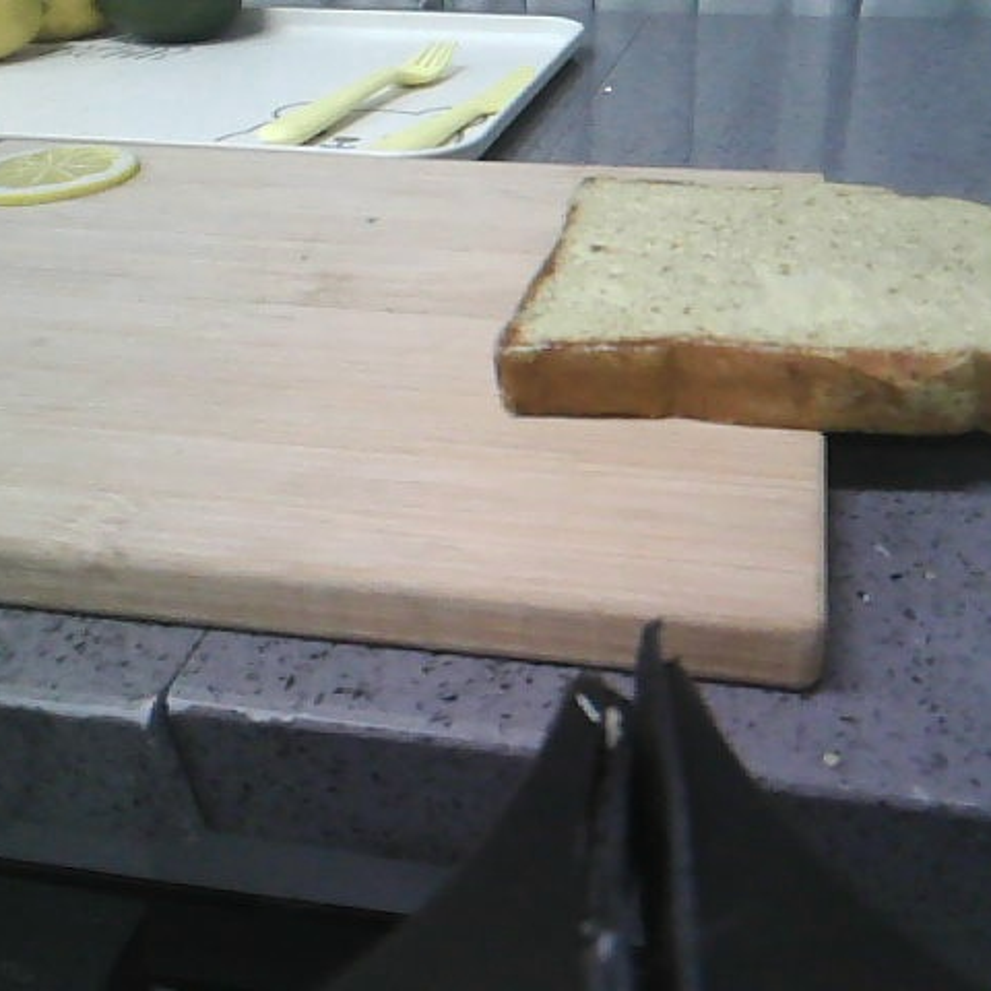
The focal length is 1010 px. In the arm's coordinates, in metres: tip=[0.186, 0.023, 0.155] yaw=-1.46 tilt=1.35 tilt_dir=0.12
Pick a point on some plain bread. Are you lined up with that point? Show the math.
Plain bread: at (824, 300)
Spot straight below the gripper: (650, 982)
Offset right in the picture: about 0.049 m
Offset up in the picture: about 0.149 m
Picture right, in the arm's axes = (cos(yaw), sin(yaw)) = (cos(-1.46), sin(-1.46)) = (0.111, -0.994)
Picture up, in the arm's axes = (-sin(yaw), cos(yaw)) = (0.994, 0.111)
Move = offset right * picture right + offset up * picture up = 0.049 * (0.111, -0.994) + 0.149 * (0.994, 0.111) = (0.154, -0.032) m
Target = tip + move = (0.186, 0.023) + (0.154, -0.032) = (0.340, -0.009) m
Distance to move = sqrt(0.154^2 + (-0.032)^2) = 0.157 m
Lined up (within 0.02 m)? 0.157 >= 0.02, so no
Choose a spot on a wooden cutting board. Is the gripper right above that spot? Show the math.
Wooden cutting board: at (331, 413)
Spot straight below the gripper: (650, 982)
Offset right in the picture: about -0.069 m
Offset up in the picture: about 0.127 m
Picture right, in the arm's axes = (cos(yaw), sin(yaw)) = (cos(-1.46), sin(-1.46)) = (0.111, -0.994)
Picture up, in the arm's axes = (-sin(yaw), cos(yaw)) = (0.994, 0.111)
Move = offset right * picture right + offset up * picture up = -0.069 * (0.111, -0.994) + 0.127 * (0.994, 0.111) = (0.119, 0.083) m
Target = tip + move = (0.186, 0.023) + (0.119, 0.083) = (0.305, 0.106) m
Distance to move = sqrt(0.119^2 + 0.083^2) = 0.145 m
Lined up (within 0.02 m)? 0.145 >= 0.02, so no
